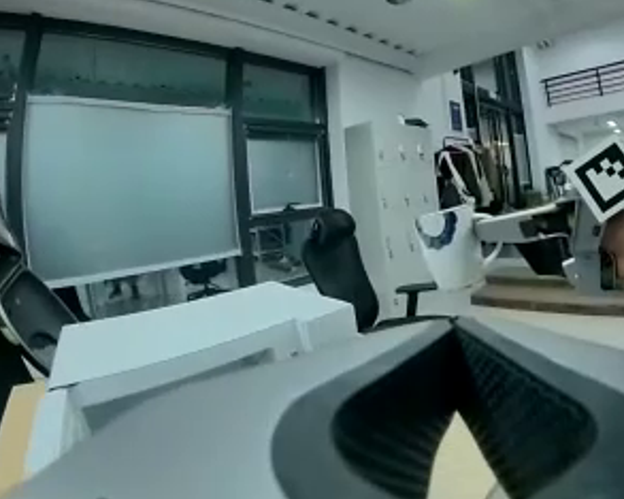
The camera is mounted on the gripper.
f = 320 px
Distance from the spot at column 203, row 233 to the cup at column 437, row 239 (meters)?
2.746 meters
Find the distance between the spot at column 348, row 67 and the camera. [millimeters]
3080 millimeters
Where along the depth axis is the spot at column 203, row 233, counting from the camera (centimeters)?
288.6 centimeters
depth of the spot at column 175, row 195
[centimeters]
274.1 centimeters
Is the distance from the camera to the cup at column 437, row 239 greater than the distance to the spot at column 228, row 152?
no
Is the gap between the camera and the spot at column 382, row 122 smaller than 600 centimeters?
yes
